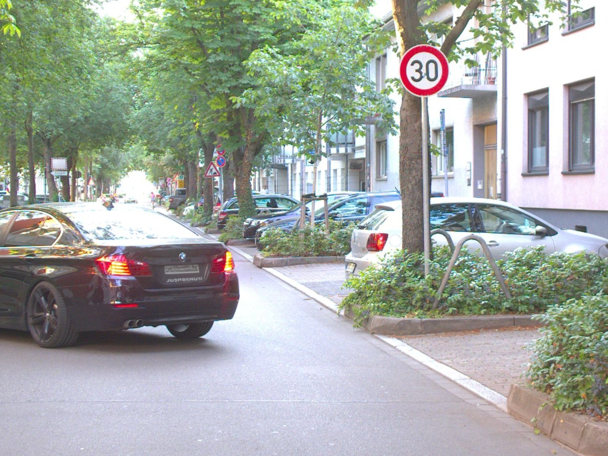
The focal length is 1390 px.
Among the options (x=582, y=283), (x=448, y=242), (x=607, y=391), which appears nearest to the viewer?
(x=607, y=391)

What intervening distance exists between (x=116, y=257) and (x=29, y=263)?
1470mm

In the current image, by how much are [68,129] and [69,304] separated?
63.9 meters

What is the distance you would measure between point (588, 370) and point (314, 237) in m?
20.8

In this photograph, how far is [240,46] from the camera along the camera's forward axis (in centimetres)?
4103

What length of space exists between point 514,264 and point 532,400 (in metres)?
8.09

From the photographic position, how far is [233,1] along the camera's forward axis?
41.0 m

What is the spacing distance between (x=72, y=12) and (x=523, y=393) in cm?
2931

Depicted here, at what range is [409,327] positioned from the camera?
49.5ft

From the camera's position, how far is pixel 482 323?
49.5 feet

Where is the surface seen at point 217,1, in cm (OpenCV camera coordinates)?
(-266, -691, 4240)

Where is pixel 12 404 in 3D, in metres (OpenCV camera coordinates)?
(-2.09, 1.26, 9.91)

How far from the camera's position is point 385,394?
10.8m

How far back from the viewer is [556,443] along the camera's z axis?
28.5ft

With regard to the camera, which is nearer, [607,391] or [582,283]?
[607,391]

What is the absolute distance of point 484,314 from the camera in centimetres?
1547

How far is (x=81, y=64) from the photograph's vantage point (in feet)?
148

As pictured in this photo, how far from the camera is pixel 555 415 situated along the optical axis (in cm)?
885

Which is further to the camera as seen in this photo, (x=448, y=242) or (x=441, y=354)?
(x=448, y=242)

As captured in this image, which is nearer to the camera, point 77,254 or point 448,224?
point 77,254

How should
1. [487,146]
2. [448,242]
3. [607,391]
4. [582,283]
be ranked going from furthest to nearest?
[487,146] > [448,242] > [582,283] > [607,391]

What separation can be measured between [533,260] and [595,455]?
9.27 metres

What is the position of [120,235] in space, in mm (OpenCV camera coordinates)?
(-1852, 80, 13986)
